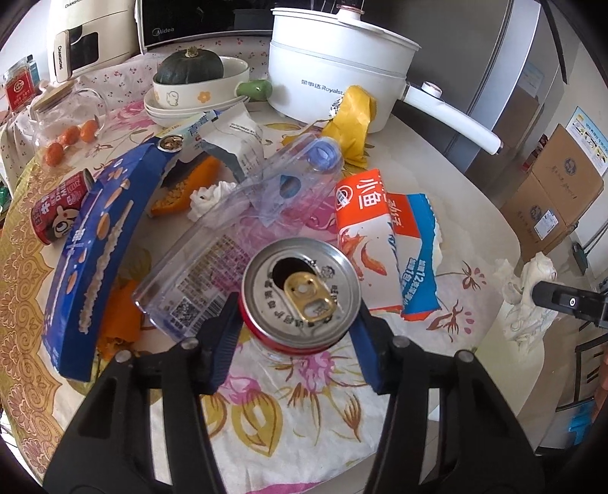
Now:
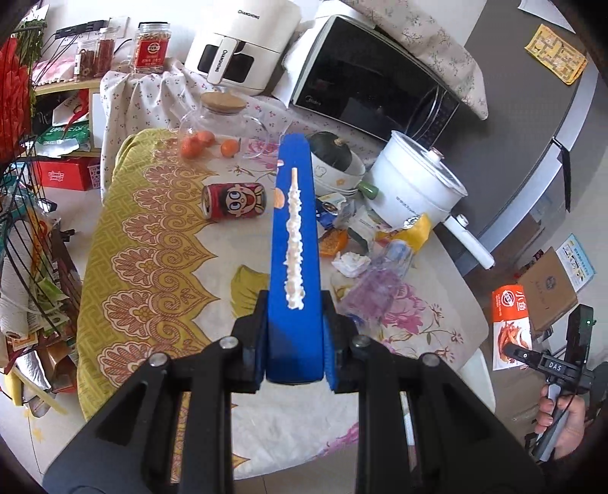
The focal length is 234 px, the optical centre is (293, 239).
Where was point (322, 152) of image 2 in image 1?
[167, 75]
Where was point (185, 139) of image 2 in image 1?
[44, 151]
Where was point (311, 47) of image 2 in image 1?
out of view
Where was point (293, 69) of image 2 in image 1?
[135, 15]
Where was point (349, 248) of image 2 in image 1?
[220, 182]
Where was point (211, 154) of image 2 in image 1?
[75, 149]
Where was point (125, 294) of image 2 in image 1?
[6, 340]
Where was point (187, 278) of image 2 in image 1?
[32, 306]
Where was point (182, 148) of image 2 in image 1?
[45, 160]
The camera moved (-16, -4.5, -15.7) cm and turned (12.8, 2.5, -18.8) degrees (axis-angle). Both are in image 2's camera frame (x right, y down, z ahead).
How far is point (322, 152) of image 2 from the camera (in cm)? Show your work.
In image 1: (167, 75)
Lens distortion: too large to triangulate
Depth ≈ 41.8 cm
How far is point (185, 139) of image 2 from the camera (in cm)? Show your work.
In image 1: (44, 151)
Lens distortion: too large to triangulate
Depth ≈ 37.3 cm
